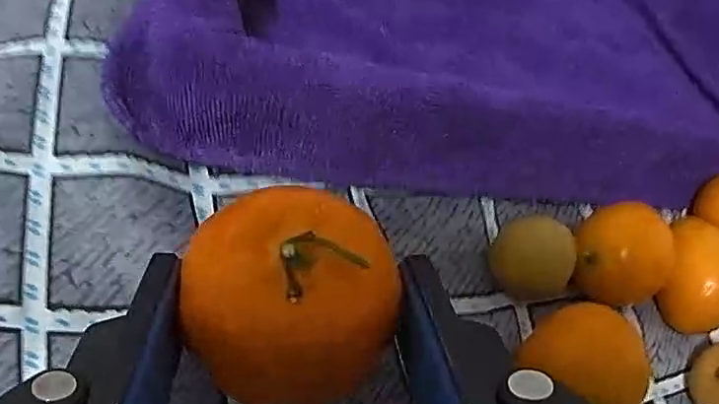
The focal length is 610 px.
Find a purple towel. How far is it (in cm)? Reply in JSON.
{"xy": [400, 8], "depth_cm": 22.7}
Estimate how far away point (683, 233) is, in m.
0.162
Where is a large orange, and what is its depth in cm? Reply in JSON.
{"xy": [291, 288], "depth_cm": 9.6}
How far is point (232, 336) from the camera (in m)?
0.096
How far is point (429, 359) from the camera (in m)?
0.087
